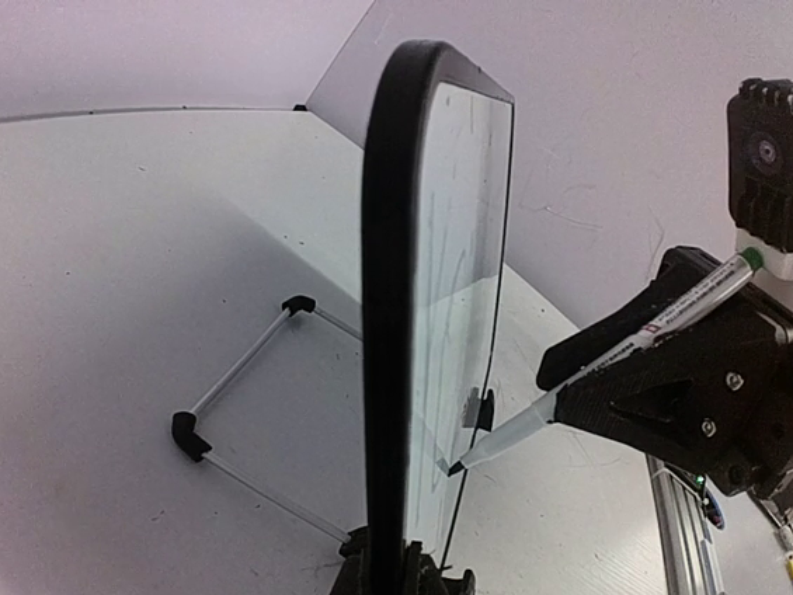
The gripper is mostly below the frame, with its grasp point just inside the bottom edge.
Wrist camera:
Operator: Starting from the current fingertip position, how should the arm move in the gripper frame to reach the marker located at x=733, y=274?
Robot: right: 11.7 centimetres, then up: 4.6 centimetres, then forward: 6.8 centimetres
